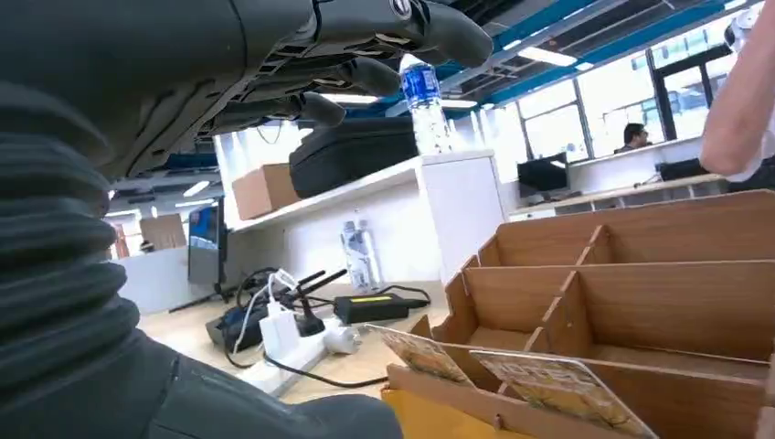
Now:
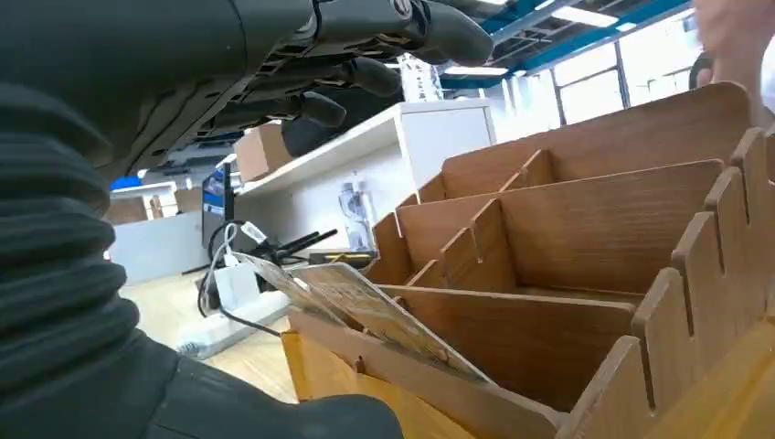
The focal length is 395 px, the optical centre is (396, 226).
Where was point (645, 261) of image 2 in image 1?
[716, 329]
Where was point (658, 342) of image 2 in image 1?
out of view
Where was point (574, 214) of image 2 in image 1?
[651, 289]
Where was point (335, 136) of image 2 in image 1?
[350, 182]
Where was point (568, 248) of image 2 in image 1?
[645, 315]
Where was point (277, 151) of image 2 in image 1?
[283, 191]
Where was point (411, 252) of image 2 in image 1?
[478, 309]
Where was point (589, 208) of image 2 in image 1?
[666, 285]
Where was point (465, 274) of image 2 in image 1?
[561, 337]
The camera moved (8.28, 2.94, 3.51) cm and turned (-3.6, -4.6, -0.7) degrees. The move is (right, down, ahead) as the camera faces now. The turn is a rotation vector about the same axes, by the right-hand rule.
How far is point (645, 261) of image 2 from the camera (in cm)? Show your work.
Same point in image 1: (716, 329)
Lens distortion: small
With the camera's turn undone = (716, 329) rotated by (3.6, 4.6, 0.7) degrees = (765, 314)
Disparity in x = 765 - 645 = 120 px
Pixels from centre = 765 - 396 = 369 px
Depth = (focal length * move right - pixels from centre * move ahead) / disparity = (395 * 8.28 - 369 * 3.51) / 120 = (3270.6 - 1295.19) / 120 = 1975.41 / 120 = 16.5 cm
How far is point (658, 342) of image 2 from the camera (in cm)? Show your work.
Same point in image 1: out of view, so can't triangulate
Depth: about 9.4 cm
